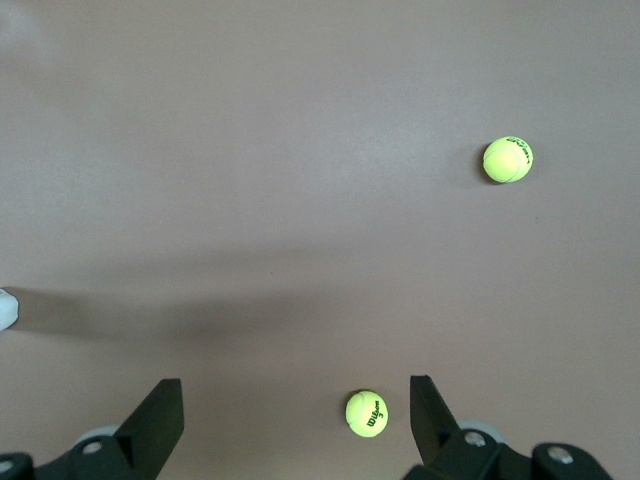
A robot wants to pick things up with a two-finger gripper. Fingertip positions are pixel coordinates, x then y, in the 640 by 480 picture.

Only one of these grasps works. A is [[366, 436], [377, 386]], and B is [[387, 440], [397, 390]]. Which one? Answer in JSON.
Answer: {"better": "A", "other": "slips"}

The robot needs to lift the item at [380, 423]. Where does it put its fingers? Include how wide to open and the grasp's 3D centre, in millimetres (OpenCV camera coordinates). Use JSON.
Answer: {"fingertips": [[339, 414], [392, 407]], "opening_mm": 86, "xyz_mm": [71, 275, 625]}

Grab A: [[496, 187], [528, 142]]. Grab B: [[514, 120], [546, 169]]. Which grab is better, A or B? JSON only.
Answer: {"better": "A", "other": "slips"}

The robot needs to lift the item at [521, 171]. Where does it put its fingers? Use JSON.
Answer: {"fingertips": [[500, 131], [508, 188]]}

